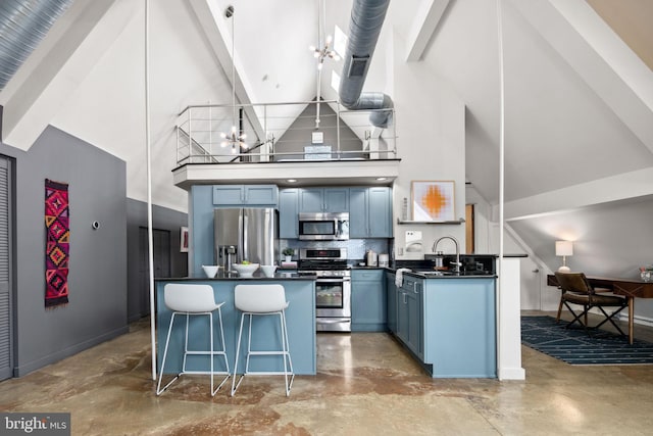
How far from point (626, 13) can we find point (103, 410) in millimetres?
5361

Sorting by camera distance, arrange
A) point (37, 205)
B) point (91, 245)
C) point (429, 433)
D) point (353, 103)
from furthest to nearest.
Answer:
point (353, 103) > point (91, 245) > point (37, 205) > point (429, 433)

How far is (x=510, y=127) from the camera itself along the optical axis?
505 cm

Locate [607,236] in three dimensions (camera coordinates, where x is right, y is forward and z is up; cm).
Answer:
(424, 538, -28)

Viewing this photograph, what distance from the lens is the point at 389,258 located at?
19.5 ft

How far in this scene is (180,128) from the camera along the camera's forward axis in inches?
242

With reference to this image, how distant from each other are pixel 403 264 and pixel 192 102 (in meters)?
4.46

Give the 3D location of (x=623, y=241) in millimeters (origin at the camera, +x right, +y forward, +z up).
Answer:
(4320, 5176, -341)

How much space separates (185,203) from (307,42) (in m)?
4.55

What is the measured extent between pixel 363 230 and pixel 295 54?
461 centimetres

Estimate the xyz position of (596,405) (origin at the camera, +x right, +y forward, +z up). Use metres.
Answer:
(2.11, 2.79, -1.47)

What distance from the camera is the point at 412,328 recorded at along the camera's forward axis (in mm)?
3881

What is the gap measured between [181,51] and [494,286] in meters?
5.01

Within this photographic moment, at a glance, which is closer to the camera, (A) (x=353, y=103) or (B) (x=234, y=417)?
(B) (x=234, y=417)

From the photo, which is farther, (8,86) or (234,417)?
(8,86)

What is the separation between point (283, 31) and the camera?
668cm

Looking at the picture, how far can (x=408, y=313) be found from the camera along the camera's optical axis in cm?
405

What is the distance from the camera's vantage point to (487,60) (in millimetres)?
4688

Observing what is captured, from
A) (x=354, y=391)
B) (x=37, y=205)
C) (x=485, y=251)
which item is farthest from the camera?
(x=485, y=251)

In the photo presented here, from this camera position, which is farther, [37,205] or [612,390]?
[37,205]

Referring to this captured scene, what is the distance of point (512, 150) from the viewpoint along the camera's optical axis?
5.33 metres

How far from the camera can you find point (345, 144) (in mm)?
12141

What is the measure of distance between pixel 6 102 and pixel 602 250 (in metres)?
7.86
